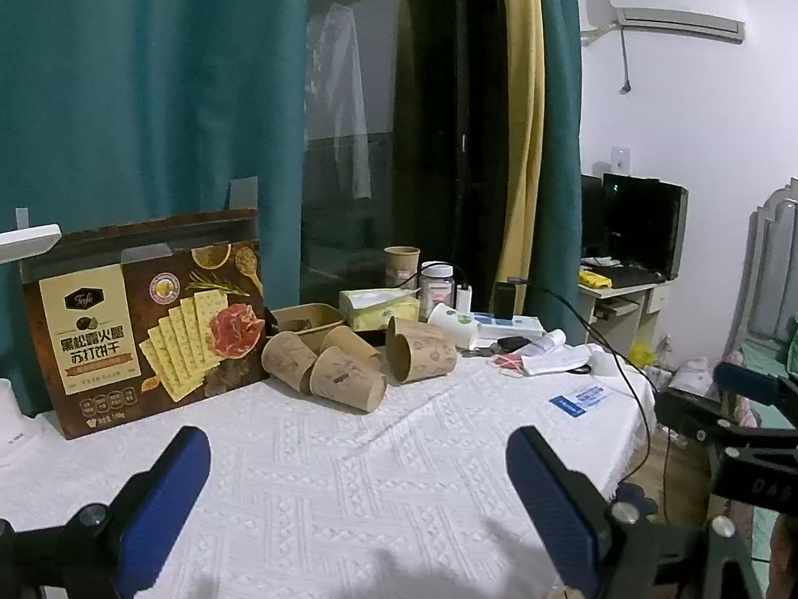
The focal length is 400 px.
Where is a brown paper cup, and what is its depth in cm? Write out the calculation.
Pixel: (341, 379)
Edges: (314, 366), (385, 391)
Size in the image = √((385 − 314)² + (391 − 366)²) = 75 px
Real size ≈ 9.8 cm
Distance from the camera = focal length × real size / size in the image = 400 × 9.8 / 75 = 52.3 cm
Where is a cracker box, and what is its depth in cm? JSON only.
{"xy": [144, 318], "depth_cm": 44.5}
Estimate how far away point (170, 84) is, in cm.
47.7
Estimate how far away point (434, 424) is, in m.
0.487
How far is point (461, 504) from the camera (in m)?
0.354
